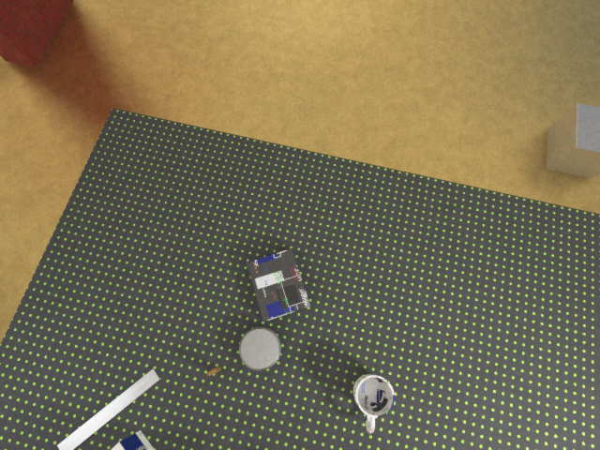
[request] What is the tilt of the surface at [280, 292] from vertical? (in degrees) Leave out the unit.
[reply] 90
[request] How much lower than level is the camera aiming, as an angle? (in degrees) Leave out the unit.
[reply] 72
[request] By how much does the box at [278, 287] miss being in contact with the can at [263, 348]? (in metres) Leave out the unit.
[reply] 0.012
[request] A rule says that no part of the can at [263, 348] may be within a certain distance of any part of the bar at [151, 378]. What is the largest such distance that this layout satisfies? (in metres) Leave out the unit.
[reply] 0.173
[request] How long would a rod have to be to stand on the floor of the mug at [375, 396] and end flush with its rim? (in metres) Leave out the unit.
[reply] 0.069
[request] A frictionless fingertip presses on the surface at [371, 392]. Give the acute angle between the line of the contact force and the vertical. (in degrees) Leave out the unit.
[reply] 0
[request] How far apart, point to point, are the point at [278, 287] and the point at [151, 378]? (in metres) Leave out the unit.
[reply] 0.319
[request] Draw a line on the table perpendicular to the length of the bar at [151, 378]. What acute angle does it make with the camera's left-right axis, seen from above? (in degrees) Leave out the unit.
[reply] 51
